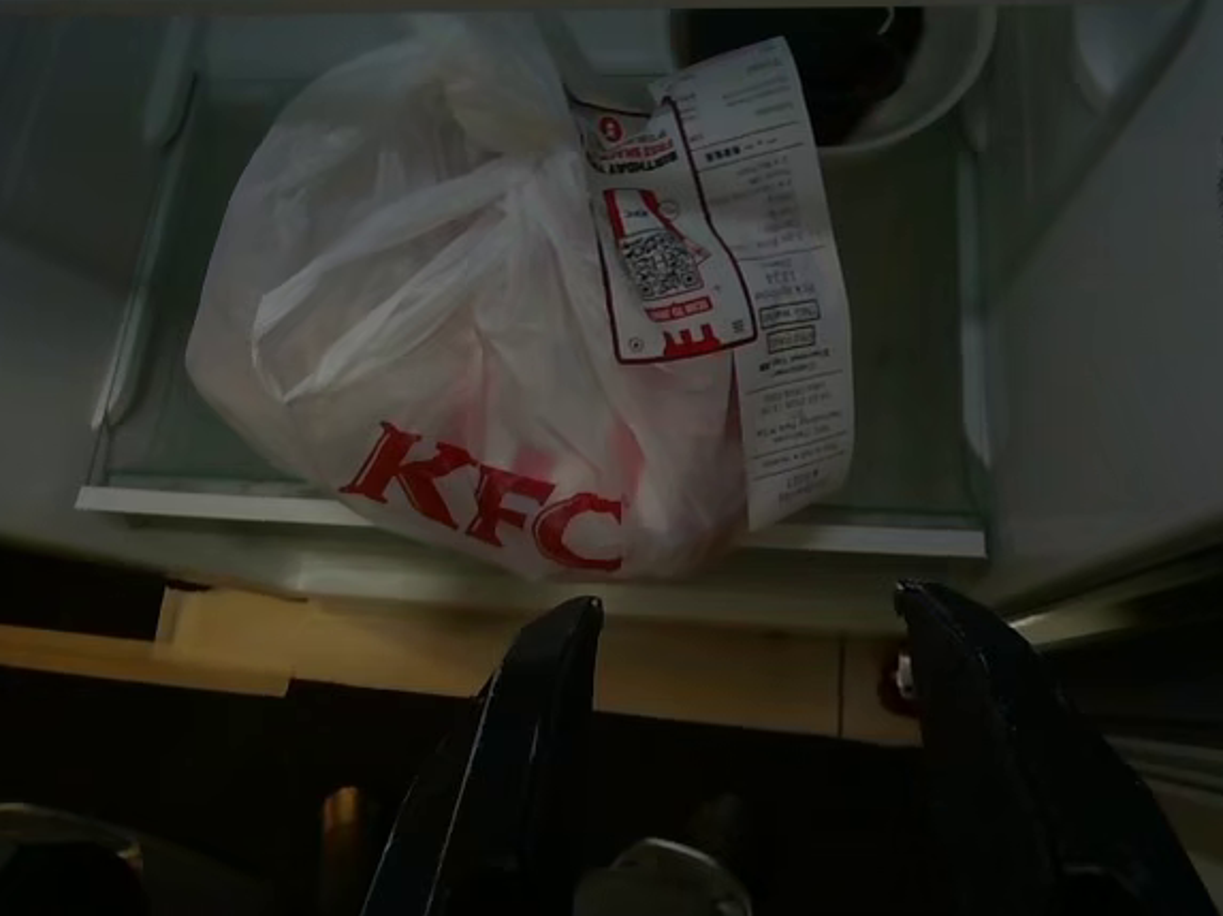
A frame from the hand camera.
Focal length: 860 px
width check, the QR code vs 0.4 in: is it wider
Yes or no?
yes
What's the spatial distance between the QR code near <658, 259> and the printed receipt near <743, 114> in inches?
2.6 in or so.
